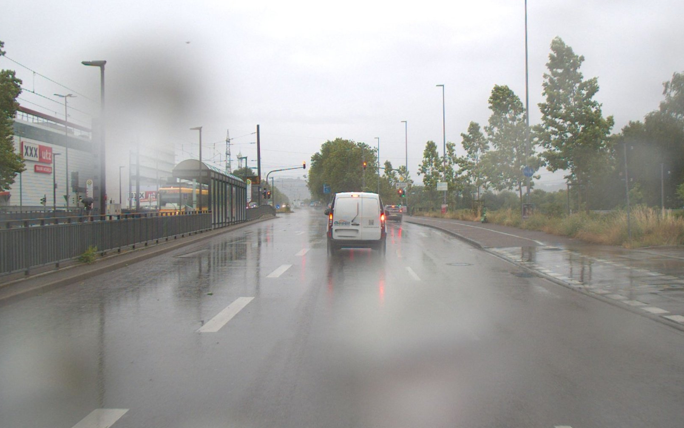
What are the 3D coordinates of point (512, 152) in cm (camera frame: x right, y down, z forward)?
(1055, -360, 4219)

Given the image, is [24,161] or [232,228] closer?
[232,228]

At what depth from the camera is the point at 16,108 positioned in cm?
5251

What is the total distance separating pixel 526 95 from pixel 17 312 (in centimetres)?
3182

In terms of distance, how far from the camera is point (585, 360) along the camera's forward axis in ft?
22.6

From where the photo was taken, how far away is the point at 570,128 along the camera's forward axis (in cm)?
3021

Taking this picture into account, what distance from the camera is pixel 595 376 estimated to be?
243 inches

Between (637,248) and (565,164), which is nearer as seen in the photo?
(637,248)

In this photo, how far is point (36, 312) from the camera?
9.61 metres

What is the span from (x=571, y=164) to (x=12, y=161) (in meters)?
59.8

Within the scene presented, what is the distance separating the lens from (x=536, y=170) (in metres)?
36.6

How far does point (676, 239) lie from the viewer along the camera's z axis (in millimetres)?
21838

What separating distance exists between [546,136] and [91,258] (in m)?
22.1

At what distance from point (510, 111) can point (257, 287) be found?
3393 cm

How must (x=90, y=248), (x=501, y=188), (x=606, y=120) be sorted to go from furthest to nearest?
(x=501, y=188) > (x=606, y=120) > (x=90, y=248)

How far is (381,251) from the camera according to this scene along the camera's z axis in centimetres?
1974

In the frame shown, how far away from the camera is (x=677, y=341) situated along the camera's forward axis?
781cm

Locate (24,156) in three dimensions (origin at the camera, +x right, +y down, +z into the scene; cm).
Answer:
(-3382, -587, 7456)

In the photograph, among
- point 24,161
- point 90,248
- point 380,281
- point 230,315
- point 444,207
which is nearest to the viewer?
point 230,315

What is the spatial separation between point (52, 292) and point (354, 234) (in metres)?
9.12

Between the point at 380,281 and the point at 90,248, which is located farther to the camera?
the point at 380,281

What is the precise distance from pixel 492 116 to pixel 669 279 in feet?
101

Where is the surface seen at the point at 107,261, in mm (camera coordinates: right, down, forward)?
(-5484, 1051, 16313)
